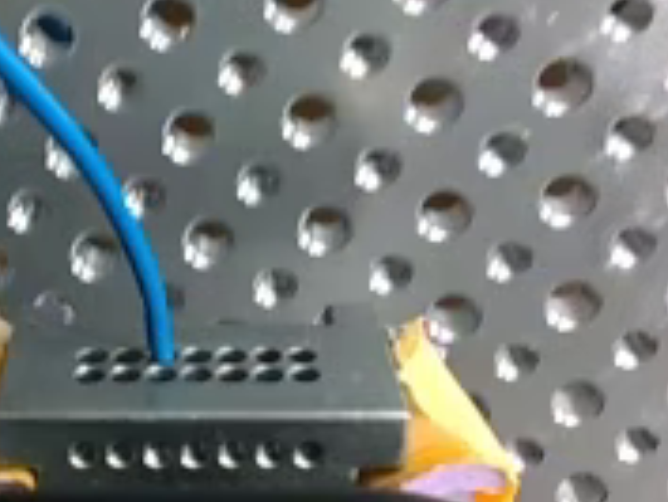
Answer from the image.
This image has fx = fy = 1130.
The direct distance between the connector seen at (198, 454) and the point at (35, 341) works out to 23 mm.
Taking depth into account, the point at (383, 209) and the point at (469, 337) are 30 mm apart.
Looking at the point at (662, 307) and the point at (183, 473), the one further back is the point at (662, 307).
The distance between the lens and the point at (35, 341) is 121 mm.
